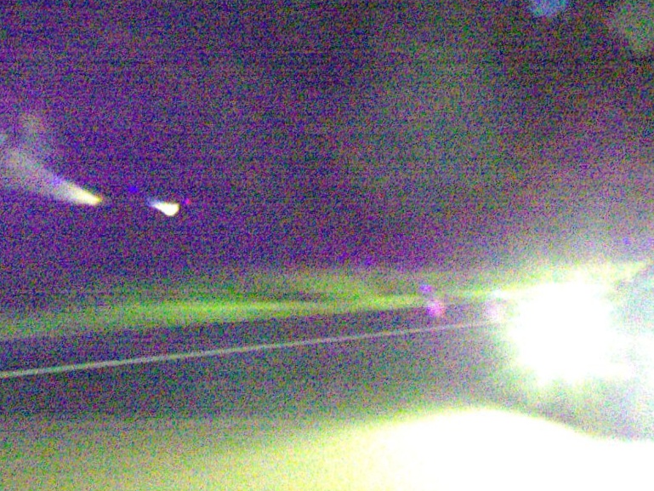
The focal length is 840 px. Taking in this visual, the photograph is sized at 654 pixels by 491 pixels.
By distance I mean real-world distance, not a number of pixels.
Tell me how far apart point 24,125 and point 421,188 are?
540 inches

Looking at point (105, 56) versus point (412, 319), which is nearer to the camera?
point (412, 319)

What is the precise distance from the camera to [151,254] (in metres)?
18.4

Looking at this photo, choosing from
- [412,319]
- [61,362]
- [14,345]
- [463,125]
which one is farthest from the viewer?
[463,125]

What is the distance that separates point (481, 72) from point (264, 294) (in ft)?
84.9

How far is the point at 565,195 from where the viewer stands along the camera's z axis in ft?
112

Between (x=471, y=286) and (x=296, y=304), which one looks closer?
(x=296, y=304)

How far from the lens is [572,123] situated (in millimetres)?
40808

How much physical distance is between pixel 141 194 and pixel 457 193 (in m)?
12.5

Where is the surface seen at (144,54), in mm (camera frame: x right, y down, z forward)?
(-5182, -5217, 23533)

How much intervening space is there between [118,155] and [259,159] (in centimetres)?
401

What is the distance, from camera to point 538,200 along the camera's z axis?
105 ft

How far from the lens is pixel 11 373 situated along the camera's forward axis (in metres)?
8.78

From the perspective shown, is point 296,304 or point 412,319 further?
point 296,304

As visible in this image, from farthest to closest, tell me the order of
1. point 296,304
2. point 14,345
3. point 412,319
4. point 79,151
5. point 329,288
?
point 79,151 → point 329,288 → point 296,304 → point 412,319 → point 14,345

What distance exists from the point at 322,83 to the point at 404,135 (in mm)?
3997

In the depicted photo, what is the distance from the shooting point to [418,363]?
10015mm

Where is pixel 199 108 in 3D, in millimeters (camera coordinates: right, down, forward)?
(-3543, -3667, 23216)

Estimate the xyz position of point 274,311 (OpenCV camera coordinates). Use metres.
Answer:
(-0.99, 1.17, 15.73)

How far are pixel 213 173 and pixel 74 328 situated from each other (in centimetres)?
936

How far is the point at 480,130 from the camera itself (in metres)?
32.7

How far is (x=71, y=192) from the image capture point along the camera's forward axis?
1903cm

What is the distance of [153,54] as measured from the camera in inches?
946
